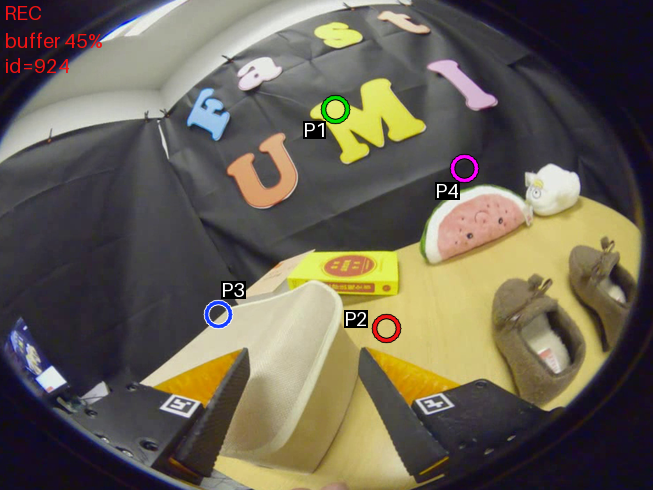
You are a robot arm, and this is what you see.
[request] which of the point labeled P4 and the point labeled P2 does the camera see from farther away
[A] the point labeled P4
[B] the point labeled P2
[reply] [A] the point labeled P4
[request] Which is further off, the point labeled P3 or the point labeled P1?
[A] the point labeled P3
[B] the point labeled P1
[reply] [A] the point labeled P3
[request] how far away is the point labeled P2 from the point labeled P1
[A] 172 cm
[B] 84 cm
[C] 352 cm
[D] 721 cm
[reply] [B] 84 cm
